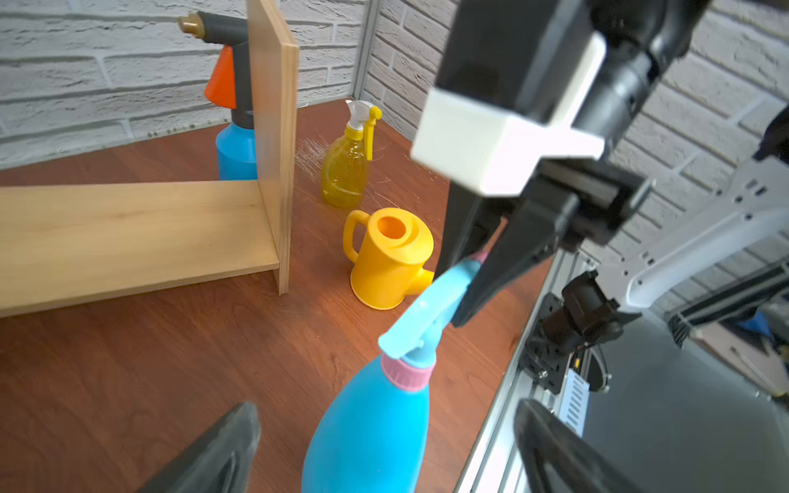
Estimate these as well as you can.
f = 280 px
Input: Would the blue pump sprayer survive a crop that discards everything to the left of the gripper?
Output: no
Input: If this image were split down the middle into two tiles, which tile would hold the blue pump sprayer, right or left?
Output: left
